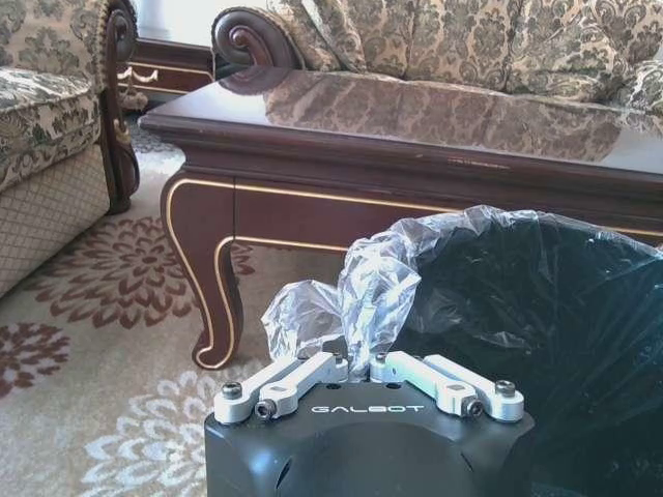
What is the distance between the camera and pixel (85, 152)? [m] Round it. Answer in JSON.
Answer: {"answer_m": 1.05}
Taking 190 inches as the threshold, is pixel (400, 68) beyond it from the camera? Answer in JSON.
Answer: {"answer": false}
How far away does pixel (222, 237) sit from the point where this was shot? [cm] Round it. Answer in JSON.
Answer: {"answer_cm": 67}
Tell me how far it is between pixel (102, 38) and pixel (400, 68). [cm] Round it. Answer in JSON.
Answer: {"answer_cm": 138}
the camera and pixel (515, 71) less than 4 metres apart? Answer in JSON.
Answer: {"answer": true}
